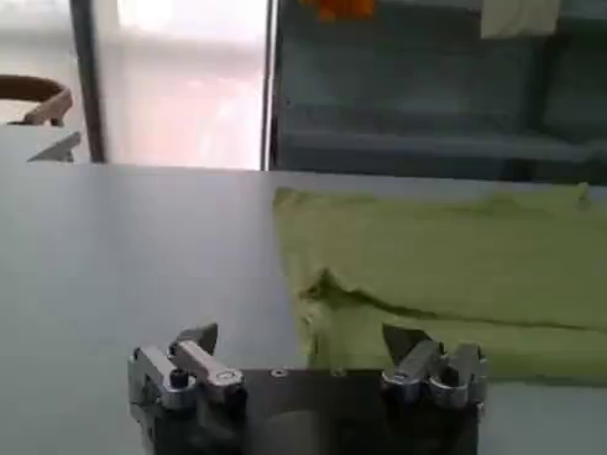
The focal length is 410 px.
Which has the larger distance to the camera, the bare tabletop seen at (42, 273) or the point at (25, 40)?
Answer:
point at (25, 40)
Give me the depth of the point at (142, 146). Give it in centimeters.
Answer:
164.3
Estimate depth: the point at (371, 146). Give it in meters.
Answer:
1.117
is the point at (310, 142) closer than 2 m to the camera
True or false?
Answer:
True.
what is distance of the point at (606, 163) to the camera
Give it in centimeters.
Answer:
119.4
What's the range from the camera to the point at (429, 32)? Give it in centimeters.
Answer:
136.5
